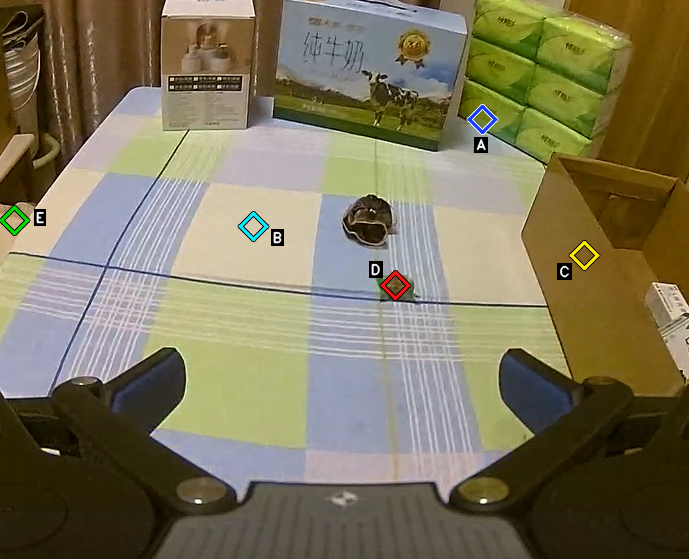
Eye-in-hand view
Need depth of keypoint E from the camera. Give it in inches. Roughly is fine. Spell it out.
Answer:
thirty-three inches
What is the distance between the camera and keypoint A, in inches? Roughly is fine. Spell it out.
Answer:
thirty-two inches
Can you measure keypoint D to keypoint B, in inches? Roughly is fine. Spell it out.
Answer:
seven inches
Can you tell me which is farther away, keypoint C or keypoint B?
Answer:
keypoint B
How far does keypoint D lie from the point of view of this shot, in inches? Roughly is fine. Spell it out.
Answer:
twenty inches
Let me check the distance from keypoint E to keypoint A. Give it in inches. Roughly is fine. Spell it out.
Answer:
thirty-eight inches
